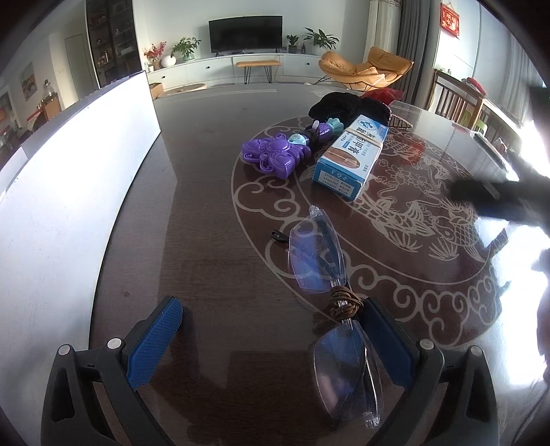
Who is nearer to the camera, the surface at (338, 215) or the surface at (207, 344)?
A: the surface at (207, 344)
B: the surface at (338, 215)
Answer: A
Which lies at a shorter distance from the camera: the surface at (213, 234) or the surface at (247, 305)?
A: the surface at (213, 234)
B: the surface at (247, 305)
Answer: B
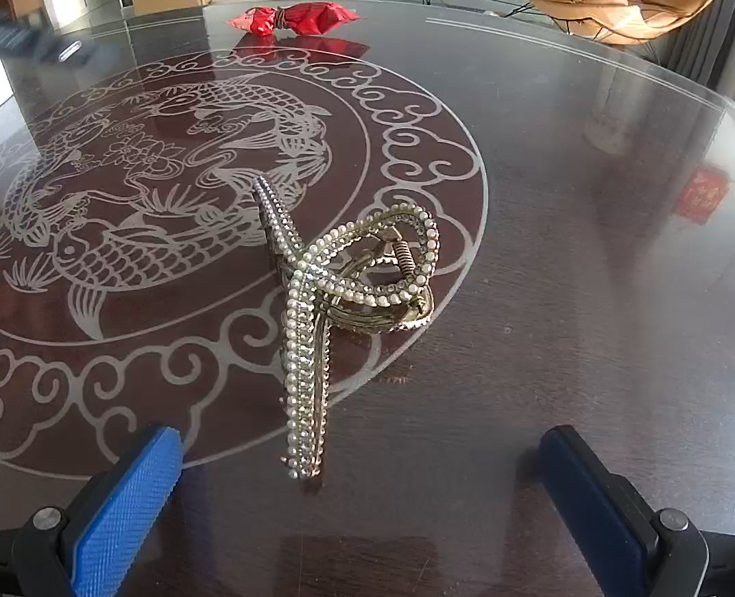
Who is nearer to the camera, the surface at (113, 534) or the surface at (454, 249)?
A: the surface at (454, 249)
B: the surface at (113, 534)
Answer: B
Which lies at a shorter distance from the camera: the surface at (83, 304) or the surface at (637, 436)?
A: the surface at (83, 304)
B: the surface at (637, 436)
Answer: B
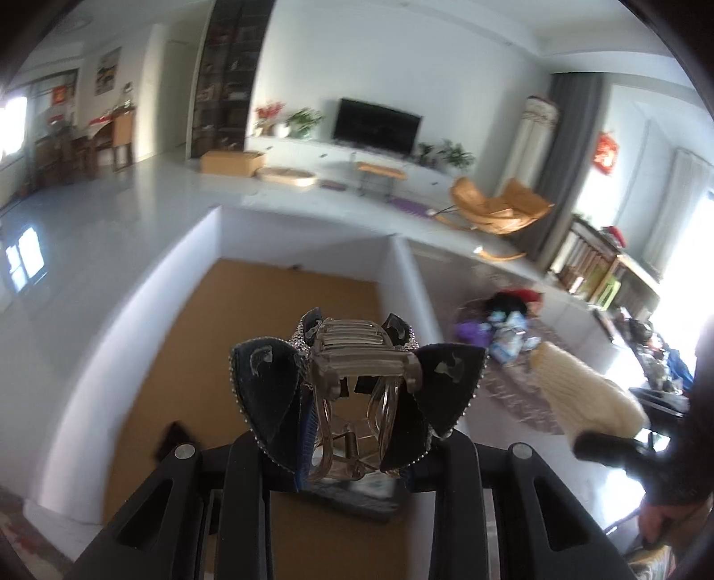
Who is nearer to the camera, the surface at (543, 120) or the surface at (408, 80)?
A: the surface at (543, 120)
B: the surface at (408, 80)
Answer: A
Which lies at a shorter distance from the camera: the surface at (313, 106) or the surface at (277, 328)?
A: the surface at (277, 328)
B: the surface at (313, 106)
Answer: A
